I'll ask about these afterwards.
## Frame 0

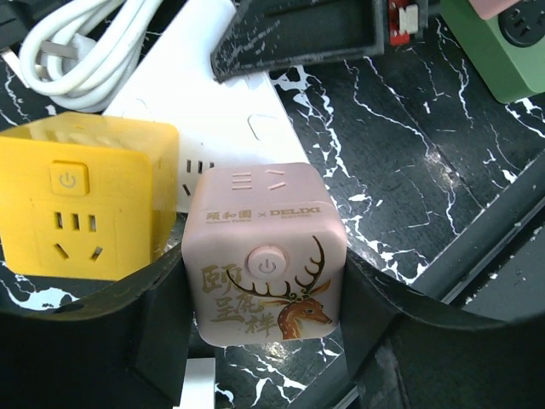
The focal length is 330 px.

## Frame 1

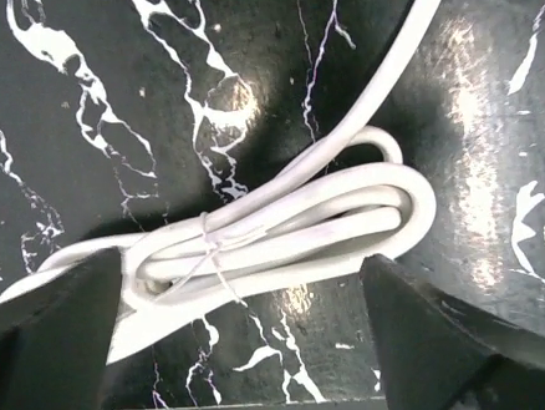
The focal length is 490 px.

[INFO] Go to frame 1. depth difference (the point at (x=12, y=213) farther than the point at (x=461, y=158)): 43 mm.
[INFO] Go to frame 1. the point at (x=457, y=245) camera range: 184 mm.
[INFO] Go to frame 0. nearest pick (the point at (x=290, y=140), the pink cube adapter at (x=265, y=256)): The pink cube adapter at (x=265, y=256).
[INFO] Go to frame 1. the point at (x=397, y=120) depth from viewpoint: 174 mm.
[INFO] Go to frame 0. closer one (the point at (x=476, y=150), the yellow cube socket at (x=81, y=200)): The yellow cube socket at (x=81, y=200).
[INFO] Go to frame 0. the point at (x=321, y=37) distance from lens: 143 mm.
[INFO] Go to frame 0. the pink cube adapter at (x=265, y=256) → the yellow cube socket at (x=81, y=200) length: 77 mm.
